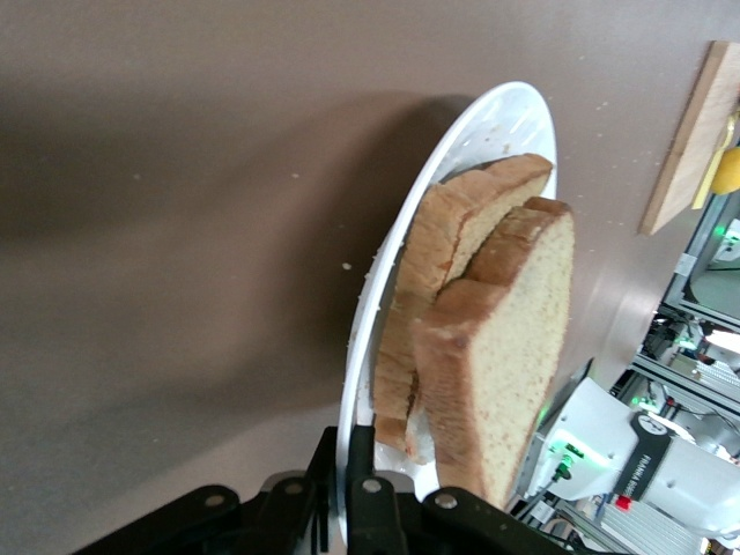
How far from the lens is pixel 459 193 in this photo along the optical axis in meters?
0.170

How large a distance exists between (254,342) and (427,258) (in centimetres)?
7.4

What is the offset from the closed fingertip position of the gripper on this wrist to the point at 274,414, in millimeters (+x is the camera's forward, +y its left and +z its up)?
(36, 34, 3)

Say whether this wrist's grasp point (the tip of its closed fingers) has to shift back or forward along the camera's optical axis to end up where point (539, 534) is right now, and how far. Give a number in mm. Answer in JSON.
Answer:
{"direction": "back", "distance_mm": 68}

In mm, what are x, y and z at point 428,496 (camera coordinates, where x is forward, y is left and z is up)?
(111, -14, -53)

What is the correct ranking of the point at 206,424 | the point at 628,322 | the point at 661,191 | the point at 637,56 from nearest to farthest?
the point at 206,424
the point at 637,56
the point at 661,191
the point at 628,322

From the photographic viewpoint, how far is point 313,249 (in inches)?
6.99

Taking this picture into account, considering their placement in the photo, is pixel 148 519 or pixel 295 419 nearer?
pixel 148 519

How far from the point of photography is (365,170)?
0.182 m

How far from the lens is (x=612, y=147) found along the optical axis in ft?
1.290

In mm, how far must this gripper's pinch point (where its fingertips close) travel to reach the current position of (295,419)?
54

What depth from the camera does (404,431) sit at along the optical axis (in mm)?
188

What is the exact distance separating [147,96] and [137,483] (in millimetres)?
132

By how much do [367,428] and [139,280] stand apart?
88 millimetres

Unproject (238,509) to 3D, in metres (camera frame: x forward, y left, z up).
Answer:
(0.111, 0.034, -0.056)

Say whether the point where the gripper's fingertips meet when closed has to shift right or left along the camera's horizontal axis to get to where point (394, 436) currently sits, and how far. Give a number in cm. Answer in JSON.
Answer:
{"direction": "right", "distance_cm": 1.9}

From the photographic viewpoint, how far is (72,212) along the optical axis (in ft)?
0.368

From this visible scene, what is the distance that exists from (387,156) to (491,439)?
13.2 centimetres

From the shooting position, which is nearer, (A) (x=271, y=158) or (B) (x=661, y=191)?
(A) (x=271, y=158)

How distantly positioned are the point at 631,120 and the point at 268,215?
388 mm

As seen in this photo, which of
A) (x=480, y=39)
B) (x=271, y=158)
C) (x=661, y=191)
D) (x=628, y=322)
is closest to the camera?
(x=271, y=158)

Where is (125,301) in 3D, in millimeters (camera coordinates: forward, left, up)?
(131, 73, -5)

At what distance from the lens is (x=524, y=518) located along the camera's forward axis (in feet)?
2.547

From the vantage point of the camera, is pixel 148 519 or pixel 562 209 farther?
pixel 562 209

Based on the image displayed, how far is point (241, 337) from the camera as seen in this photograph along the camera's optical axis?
0.553 feet

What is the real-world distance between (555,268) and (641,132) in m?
0.312

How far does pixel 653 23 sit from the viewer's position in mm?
349
